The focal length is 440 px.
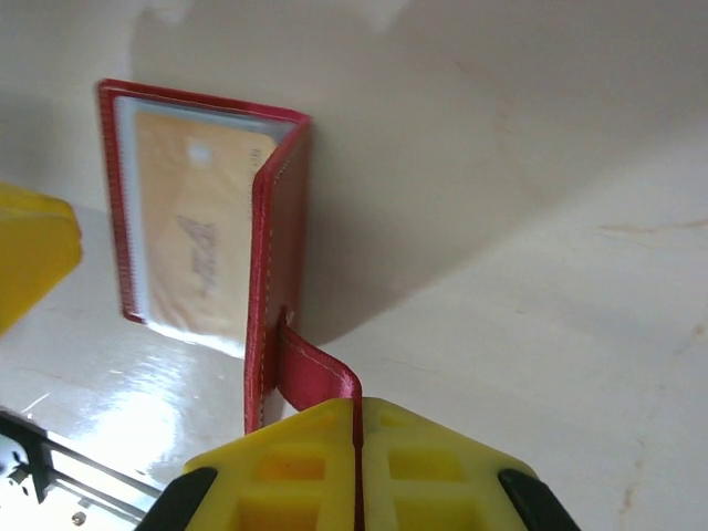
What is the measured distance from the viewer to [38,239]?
117mm

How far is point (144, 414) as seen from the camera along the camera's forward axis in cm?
24.0

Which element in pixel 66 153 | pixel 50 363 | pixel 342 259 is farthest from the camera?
pixel 50 363

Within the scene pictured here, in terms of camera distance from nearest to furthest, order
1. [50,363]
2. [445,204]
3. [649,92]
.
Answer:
[649,92] < [445,204] < [50,363]

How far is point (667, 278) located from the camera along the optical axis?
128 mm

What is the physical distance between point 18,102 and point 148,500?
23.5cm

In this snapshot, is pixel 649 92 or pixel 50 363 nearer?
pixel 649 92

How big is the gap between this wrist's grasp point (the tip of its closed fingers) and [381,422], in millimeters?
16

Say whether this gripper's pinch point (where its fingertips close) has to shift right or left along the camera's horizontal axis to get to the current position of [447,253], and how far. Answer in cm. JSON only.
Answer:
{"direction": "right", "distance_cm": 3.1}

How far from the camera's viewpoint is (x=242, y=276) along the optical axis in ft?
0.569

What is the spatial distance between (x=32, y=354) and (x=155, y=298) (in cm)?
11.7

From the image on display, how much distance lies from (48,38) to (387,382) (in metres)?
0.187

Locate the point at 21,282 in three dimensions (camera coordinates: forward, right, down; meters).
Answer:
(0.113, -0.087, 0.004)

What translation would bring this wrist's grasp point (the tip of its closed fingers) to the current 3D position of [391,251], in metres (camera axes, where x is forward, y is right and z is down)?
(0.059, 0.012, -0.039)

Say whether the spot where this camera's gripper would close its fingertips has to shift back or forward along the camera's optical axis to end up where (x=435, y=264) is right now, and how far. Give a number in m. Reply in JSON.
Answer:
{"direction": "forward", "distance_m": 0.056}

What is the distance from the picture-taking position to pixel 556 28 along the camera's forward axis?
0.113 m

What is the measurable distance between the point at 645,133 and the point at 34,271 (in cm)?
16.9

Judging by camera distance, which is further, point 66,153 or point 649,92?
point 66,153

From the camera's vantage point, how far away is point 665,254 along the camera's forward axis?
12.6 centimetres

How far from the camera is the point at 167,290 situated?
19.5cm

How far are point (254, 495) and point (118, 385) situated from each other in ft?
0.710

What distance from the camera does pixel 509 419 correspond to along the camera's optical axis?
0.541 feet

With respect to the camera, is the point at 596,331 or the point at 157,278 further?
the point at 157,278

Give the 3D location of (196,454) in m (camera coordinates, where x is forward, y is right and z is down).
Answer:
(0.240, -0.086, 0.105)

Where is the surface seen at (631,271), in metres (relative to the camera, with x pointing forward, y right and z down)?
(0.130, 0.085, 0.002)

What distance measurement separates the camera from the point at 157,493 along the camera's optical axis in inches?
10.41

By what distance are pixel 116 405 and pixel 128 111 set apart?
0.549 feet
